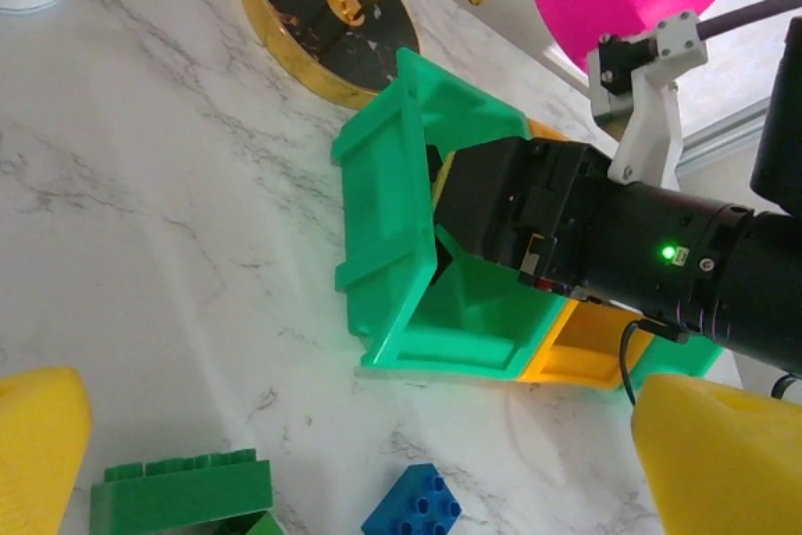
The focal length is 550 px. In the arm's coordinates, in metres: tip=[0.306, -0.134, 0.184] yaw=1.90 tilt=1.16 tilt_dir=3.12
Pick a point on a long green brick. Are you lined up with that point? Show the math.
Long green brick: at (164, 495)
Spot straight below the gripper: (107, 468)
Offset right in the image ≈ 0.020 m
Offset up in the image ≈ -0.008 m
Image right, in the arm's axes = (cos(yaw), sin(yaw)) = (cos(1.90), sin(1.90)) = (-0.323, 0.946)
Image up, in the arm's axes = (-sin(yaw), cos(yaw)) = (-0.946, -0.323)
Move = offset right · image right + offset up · image up = 0.020 · (-0.323, 0.946) + (-0.008) · (-0.946, -0.323) = (0.001, 0.022) m
Goal = tip + move = (0.306, -0.134) + (0.001, 0.022) = (0.307, -0.112) m
Distance to move = √(0.001² + 0.022²) = 0.022 m
Lined up (within 0.02 m)? 0.022 ≥ 0.02, so no
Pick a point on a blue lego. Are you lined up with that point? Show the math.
Blue lego: at (414, 517)
Spot straight below the gripper: (107, 468)
Offset right in the image ≈ 0.154 m
Offset up in the image ≈ -0.010 m
Image right, in the arm's axes = (cos(yaw), sin(yaw)) = (cos(1.90), sin(1.90)) = (-0.323, 0.946)
Image up, in the arm's axes = (-sin(yaw), cos(yaw)) = (-0.946, -0.323)
Move = offset right · image right + offset up · image up = 0.154 · (-0.323, 0.946) + (-0.010) · (-0.946, -0.323) = (-0.040, 0.149) m
Goal = tip + move = (0.306, -0.134) + (-0.040, 0.149) = (0.266, 0.015) m
Distance to move = √((-0.040)² + 0.149²) = 0.154 m
Lined up (within 0.02 m)? 0.154 ≥ 0.02, so no
